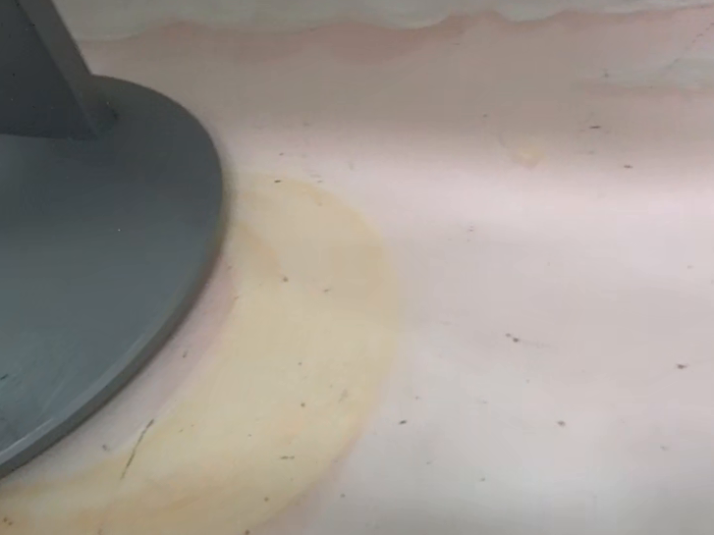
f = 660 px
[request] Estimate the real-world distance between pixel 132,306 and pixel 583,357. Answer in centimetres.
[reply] 15.1 centimetres
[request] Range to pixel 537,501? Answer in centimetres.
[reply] 18.4 centimetres
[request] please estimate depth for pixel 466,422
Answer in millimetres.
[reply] 203 millimetres
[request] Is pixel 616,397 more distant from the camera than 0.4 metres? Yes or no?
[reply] no
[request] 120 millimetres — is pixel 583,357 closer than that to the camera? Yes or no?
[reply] no
